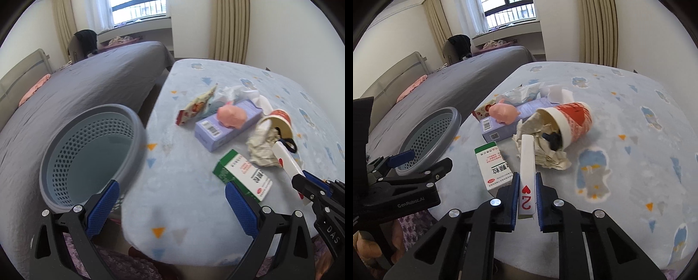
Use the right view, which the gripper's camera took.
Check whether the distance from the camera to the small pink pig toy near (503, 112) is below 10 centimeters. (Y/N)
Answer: N
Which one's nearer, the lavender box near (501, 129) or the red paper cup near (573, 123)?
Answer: red paper cup
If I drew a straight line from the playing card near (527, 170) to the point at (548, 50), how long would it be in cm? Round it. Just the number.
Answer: 209
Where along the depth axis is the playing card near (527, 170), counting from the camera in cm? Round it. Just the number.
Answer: 12
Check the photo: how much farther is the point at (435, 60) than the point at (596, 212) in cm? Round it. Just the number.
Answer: 176
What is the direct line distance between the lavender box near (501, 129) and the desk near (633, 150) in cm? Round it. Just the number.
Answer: 24
